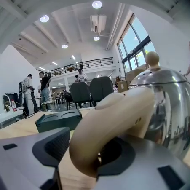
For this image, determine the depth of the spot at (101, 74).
6.99 meters.
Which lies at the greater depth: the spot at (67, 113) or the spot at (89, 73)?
The spot at (89, 73).
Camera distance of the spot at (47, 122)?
0.25 meters.
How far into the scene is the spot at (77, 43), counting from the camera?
5.22 meters.
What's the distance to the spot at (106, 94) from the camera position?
1.17 meters.
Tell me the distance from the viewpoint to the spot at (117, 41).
4.65 meters.
